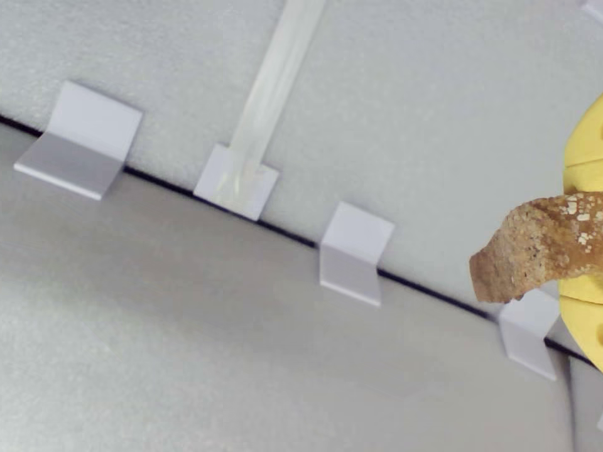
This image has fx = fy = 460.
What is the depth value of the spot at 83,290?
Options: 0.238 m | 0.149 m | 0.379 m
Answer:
0.379 m
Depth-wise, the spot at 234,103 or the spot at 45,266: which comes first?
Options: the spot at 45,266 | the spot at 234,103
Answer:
the spot at 45,266
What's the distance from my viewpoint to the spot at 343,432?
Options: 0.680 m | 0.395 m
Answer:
0.395 m
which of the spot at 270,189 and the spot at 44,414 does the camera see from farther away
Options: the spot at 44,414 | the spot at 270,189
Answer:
the spot at 270,189
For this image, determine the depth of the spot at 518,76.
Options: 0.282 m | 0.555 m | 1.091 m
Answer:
0.555 m
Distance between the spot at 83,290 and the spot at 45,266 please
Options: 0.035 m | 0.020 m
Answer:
0.035 m
